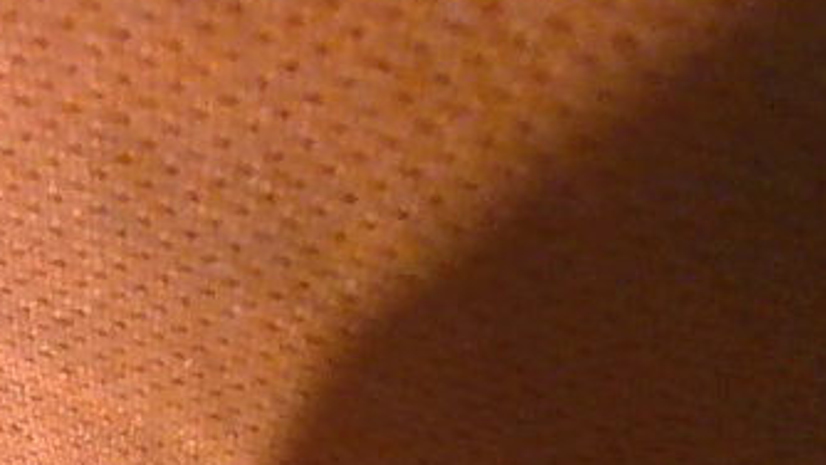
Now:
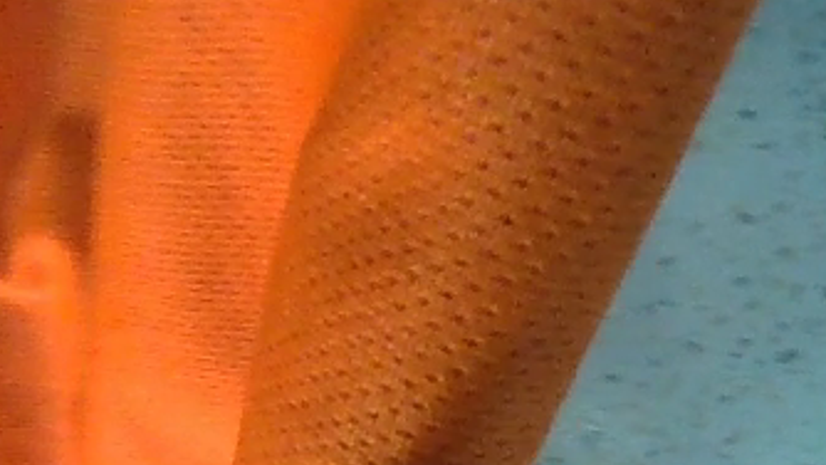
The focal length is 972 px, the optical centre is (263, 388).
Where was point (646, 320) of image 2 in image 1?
out of view
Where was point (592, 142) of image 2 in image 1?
moved
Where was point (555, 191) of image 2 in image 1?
moved
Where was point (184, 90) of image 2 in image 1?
out of view
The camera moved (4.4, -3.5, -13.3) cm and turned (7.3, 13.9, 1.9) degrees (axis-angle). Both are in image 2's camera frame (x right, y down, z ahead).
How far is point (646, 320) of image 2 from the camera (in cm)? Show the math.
In image 1: out of view, so can't triangulate
Depth ≈ 17.2 cm
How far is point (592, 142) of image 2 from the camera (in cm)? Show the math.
In image 1: it moved, so can't triangulate
Depth ≈ 7.0 cm
